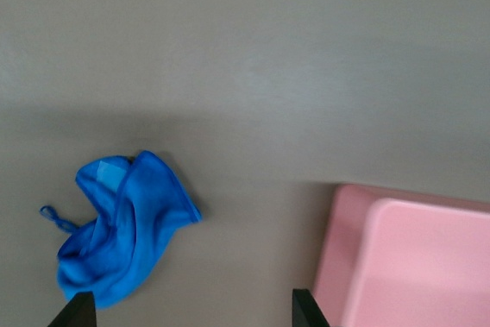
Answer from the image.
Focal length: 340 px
Prompt: gripper needs to back off from the bright blue cloth located at 138,197 — up or down in the frame?
Response: Down

Prompt: For a robot that picked up the pink bin located at 402,279, which way would it carry it to reach the bright blue cloth located at 138,197, left or right in the frame?
Response: Left

Prompt: Would the fingertips overshoot the level of the bright blue cloth located at 138,197 were the gripper moved 22 cm forward along its axis? True or false?
Response: True

Prompt: Compared with the pink bin located at 402,279, is the bright blue cloth located at 138,197 down or up in the picture?
Response: Up

